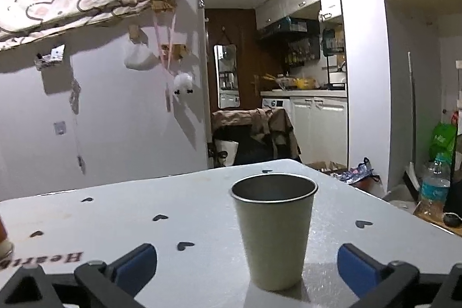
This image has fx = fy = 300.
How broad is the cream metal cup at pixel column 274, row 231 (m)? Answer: About 0.067 meters
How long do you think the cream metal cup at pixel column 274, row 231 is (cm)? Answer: About 12.0 centimeters
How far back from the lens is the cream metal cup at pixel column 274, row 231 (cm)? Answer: About 26.0 centimeters
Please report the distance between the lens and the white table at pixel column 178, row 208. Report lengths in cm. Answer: About 51.7 centimeters
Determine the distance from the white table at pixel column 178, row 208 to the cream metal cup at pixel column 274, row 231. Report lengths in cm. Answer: About 29.7 centimeters
